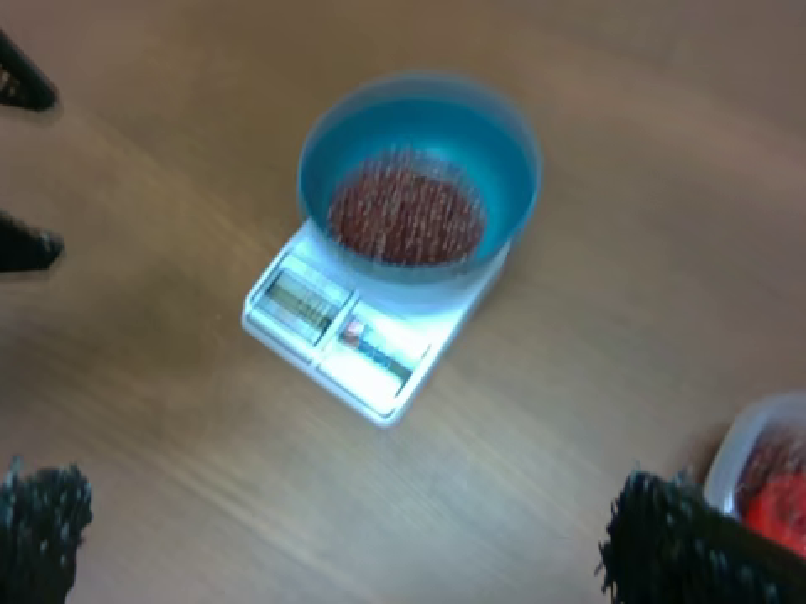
Operator: Which one, up or down in the camera frame, makes the tool point straight at the red scoop?
Options: up | down
Robot: down
Operator: The red scoop: left or right of the hand?
Options: left | right
Robot: right
Operator: Is the white scale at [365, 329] less than 48 centimeters from the gripper's fingertips?
Options: Yes | No
Robot: Yes
Operator: What is the depth gap between the gripper fingertips and the red scoop, along the approach direction only?
Options: 33.7 centimeters | 17.6 centimeters
Robot: 17.6 centimeters
